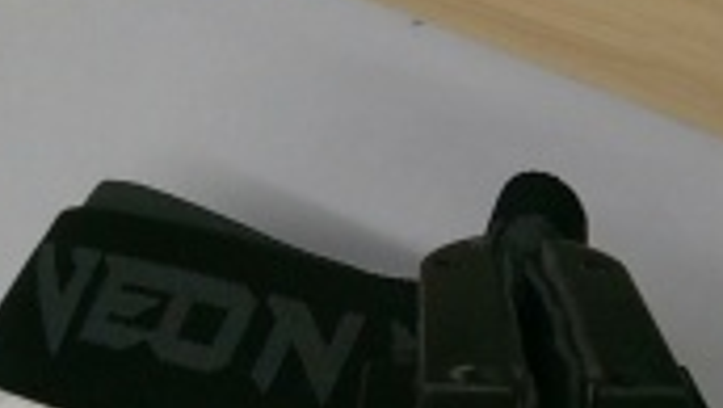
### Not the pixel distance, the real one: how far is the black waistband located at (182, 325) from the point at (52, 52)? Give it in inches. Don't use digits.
Four inches

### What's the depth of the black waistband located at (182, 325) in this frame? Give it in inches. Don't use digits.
Eight inches

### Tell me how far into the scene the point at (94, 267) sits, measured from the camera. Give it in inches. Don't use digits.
Eight inches

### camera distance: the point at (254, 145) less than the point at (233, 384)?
No

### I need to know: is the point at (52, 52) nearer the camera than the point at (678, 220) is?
No

